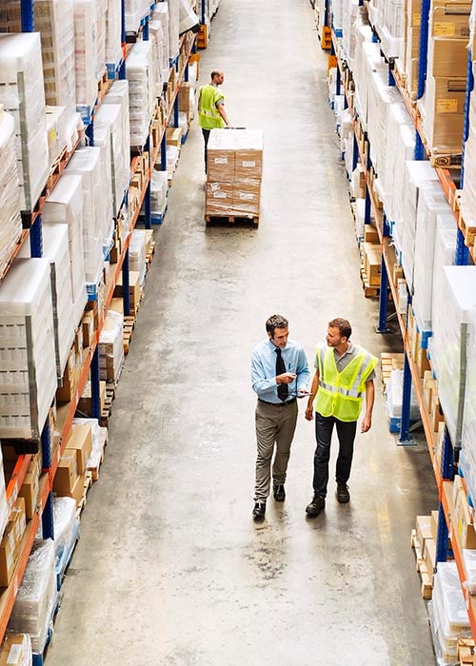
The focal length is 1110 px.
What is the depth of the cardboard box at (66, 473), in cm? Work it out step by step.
Edges: (72, 449), (61, 496)
True size ~ 37.9 cm
Apparent size = sqrt((72 - 61)**2 + (496 - 449)**2) = 48 px
Depth = focal length * true size / apparent size = 1110 * 37.9 / 48 = 876.4 cm
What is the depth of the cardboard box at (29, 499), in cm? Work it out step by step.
Edges: (32, 472), (27, 520)
True size ~ 30.8 cm
Apparent size = sqrt((32 - 27)**2 + (520 - 472)**2) = 48 px
Depth = focal length * true size / apparent size = 1110 * 30.8 / 48 = 712.2 cm
